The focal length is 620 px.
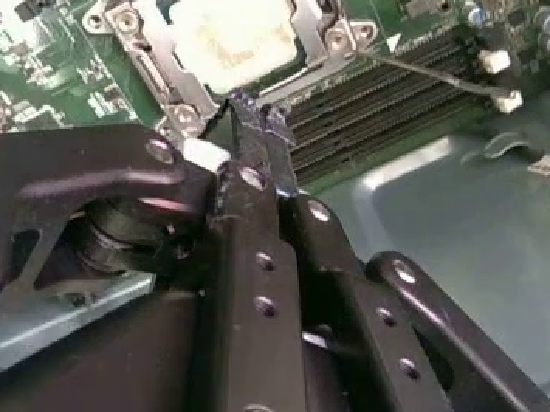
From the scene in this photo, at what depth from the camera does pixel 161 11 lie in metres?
0.228

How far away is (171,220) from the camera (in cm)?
10.9

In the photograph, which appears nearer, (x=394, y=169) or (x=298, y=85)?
(x=298, y=85)

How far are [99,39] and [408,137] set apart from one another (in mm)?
141

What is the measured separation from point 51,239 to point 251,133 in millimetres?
65

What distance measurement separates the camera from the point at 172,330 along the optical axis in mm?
80

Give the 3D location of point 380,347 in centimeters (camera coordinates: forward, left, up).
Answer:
(8.8, -1.4, -1.9)

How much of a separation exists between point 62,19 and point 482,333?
192mm

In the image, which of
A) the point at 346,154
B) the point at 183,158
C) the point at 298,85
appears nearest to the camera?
the point at 183,158

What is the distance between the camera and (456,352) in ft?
0.353

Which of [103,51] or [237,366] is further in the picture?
[103,51]

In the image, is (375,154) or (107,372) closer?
(107,372)

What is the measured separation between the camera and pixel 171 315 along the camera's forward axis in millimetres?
82

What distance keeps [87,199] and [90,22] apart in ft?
0.535

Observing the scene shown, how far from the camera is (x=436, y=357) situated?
110 mm

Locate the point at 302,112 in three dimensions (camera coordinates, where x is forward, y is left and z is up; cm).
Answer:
(26.6, -1.2, 4.0)

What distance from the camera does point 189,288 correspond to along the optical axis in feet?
0.313

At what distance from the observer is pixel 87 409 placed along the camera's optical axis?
6.3cm

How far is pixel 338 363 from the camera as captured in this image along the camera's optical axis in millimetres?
92

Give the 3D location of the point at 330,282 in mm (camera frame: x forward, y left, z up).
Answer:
(103, -9, -12)

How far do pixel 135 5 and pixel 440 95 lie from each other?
0.135m

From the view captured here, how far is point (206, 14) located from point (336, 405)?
0.180m

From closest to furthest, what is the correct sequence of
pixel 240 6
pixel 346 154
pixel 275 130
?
1. pixel 275 130
2. pixel 240 6
3. pixel 346 154
